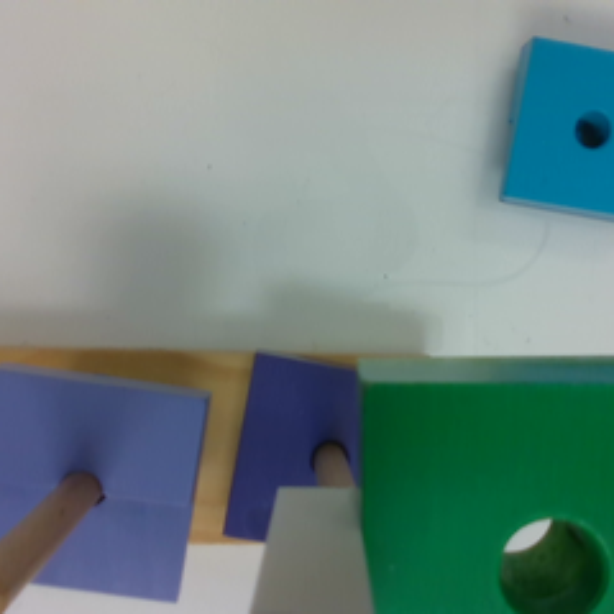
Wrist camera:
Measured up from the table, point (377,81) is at 0 centimetres.
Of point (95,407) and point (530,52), point (95,407) is higher.
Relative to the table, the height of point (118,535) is 8 centimetres.
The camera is 37 centimetres above the table.
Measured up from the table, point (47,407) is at 9 centimetres.
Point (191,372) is 2 centimetres above the table.
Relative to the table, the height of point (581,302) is 0 centimetres.
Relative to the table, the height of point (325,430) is 4 centimetres.
